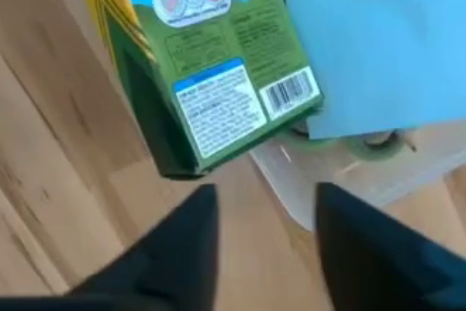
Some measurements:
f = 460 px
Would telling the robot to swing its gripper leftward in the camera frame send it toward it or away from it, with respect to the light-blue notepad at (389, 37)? away from it
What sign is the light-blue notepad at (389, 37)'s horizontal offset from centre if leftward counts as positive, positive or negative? negative
